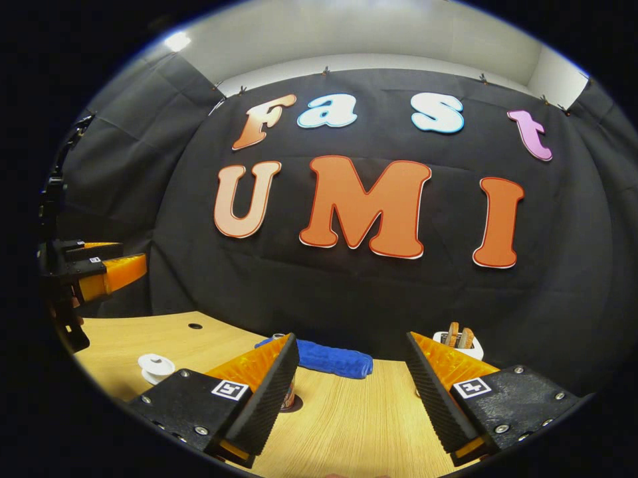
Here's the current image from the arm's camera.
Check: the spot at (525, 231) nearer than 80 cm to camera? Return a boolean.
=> true
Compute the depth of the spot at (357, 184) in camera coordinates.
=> 60.8 cm
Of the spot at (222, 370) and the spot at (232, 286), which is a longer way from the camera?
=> the spot at (232, 286)
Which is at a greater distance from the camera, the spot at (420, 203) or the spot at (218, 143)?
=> the spot at (218, 143)
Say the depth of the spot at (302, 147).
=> 70.6 cm
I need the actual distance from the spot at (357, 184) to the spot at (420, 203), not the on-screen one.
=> 19.6 cm
